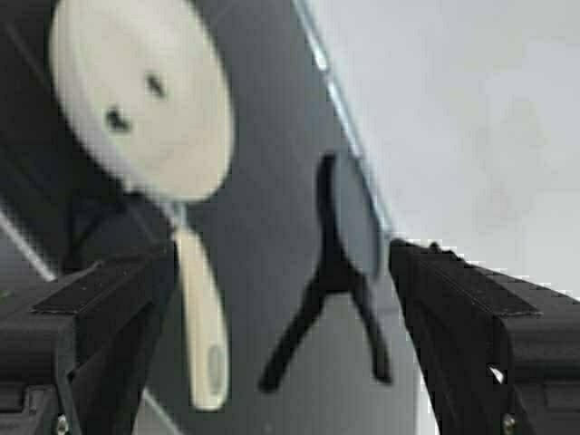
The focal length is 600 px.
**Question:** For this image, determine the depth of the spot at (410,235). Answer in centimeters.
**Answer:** Roughly 104.2 cm from the viewpoint.

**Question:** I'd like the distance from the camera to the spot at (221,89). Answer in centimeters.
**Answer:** Maybe 47.8 cm.

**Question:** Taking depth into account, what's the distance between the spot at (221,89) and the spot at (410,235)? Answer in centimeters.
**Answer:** ~63.2 cm

